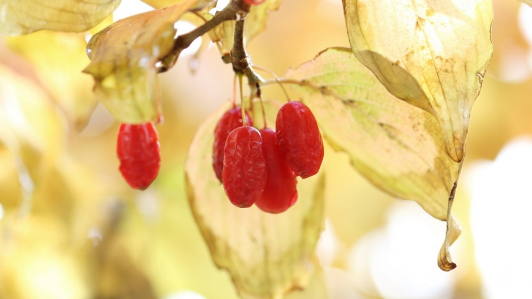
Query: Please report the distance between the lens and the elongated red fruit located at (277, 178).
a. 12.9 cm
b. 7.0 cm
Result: a
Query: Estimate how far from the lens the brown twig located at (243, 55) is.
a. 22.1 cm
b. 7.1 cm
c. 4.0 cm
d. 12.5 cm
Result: d
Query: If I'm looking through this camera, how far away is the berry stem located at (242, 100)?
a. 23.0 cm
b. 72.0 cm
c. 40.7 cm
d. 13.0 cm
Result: d
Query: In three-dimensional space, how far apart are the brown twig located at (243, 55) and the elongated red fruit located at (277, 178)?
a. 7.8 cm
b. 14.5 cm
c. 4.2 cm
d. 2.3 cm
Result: d
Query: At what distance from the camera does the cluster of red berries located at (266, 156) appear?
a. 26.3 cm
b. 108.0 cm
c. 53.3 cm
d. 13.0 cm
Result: d
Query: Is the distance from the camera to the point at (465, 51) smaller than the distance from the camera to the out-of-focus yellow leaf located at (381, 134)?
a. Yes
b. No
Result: a
